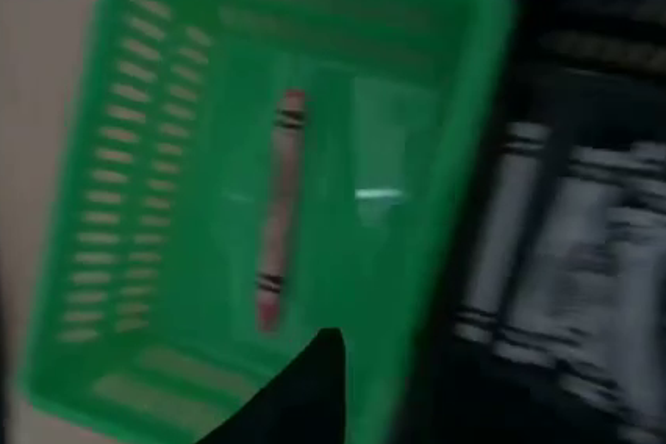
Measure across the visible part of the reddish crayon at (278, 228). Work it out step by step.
Real span ≈ 9.0 cm
Edges: (267, 331), (294, 90)
Apparent span = √((294 - 267)² + (331 - 90)²) = 243 px
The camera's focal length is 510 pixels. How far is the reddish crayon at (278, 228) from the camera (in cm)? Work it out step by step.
Distance = focal length × real span / apparent span = 510 × 9.0 / 243 = 18.9 cm
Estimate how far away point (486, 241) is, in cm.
17.4
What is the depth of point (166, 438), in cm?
15.8
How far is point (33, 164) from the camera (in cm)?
21.3
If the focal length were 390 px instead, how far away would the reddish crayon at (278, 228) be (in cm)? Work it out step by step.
Distance = focal length × real span / apparent span = 390 × 9.0 / 243 = 14.4 cm
